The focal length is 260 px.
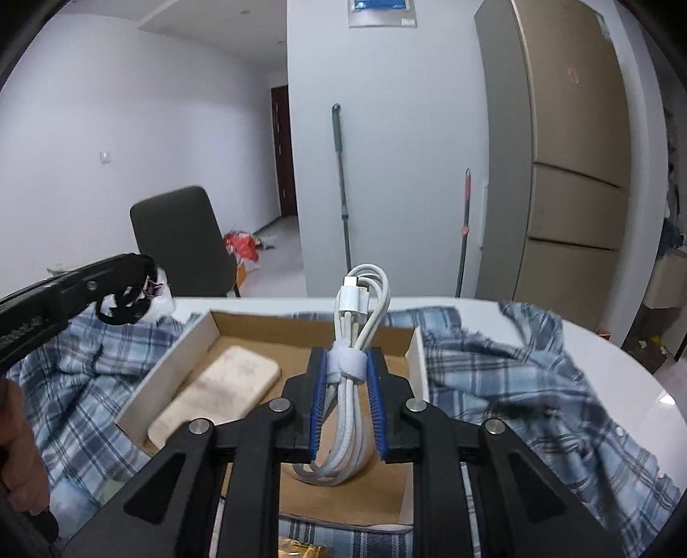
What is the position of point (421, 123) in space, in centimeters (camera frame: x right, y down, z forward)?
(36.3, -74.3, 100.0)

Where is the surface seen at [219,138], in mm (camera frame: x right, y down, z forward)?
(-1322, -1594, 2288)

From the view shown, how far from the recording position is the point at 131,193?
1348mm

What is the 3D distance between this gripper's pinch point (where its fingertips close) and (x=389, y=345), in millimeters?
140

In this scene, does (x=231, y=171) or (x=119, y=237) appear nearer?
(x=119, y=237)

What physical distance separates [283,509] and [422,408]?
14.6 cm

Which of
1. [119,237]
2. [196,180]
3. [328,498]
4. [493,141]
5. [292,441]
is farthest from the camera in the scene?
[196,180]

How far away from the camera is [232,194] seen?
2.723 metres

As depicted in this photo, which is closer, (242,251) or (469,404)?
(469,404)

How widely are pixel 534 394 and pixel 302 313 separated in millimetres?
297

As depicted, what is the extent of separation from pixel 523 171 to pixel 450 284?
0.761 meters

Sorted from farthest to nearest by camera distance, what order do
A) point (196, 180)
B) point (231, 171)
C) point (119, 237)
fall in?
1. point (231, 171)
2. point (196, 180)
3. point (119, 237)

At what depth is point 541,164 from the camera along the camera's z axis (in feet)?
1.896

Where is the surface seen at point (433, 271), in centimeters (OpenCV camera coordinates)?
(47.3, -8.1, 131.5)

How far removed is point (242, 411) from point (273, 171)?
4.064m

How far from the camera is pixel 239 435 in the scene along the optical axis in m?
0.067

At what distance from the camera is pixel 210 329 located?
28.5 centimetres

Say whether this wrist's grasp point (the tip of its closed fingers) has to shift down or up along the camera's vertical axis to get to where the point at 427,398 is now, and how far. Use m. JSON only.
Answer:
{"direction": "down", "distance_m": 0.044}

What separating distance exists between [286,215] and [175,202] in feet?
11.097

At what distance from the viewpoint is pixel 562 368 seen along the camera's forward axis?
0.166 meters

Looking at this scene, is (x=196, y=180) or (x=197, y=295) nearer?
(x=197, y=295)

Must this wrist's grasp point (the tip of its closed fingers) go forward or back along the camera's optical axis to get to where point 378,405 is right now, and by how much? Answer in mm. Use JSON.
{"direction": "back", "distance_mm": 47}

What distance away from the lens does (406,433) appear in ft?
0.230

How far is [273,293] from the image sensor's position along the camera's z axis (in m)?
1.998

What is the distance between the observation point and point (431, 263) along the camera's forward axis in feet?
4.258

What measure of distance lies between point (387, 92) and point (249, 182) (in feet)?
8.385

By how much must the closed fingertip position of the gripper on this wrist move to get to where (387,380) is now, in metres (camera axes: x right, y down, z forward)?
(0.016, -0.001, -0.034)
